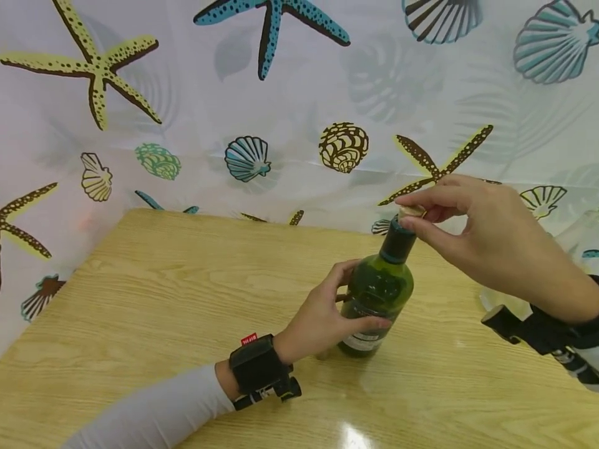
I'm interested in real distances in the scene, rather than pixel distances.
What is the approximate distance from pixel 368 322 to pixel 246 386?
0.155 m

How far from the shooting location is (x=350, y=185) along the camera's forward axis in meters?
0.583

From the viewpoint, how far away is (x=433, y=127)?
0.474 meters

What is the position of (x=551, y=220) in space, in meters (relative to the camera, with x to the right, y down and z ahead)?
(0.483, -0.009, 0.592)

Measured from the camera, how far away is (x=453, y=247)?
233mm

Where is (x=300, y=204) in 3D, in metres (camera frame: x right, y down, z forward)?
(0.003, -0.046, 0.647)

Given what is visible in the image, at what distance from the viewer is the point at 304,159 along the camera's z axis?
21.87 inches

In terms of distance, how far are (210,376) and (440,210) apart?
0.995ft

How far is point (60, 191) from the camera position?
0.522m

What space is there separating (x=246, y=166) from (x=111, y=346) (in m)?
0.387

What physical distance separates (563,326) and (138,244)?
0.666 meters

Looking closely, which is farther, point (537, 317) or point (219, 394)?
point (219, 394)

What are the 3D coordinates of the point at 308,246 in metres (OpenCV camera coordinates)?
(0.019, 0.052, 0.659)

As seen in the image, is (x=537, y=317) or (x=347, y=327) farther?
(x=347, y=327)

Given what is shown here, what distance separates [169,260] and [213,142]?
267 millimetres

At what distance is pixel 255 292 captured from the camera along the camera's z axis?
0.562m

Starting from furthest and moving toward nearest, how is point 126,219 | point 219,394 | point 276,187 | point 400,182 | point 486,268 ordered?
point 126,219 → point 276,187 → point 400,182 → point 219,394 → point 486,268

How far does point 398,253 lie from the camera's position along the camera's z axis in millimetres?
318

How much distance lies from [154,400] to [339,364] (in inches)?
10.33

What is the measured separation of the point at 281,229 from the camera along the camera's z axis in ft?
2.257

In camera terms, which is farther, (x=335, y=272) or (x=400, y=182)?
(x=400, y=182)

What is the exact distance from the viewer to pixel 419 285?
0.588 m

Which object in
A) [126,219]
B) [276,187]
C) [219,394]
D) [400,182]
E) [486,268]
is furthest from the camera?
[126,219]
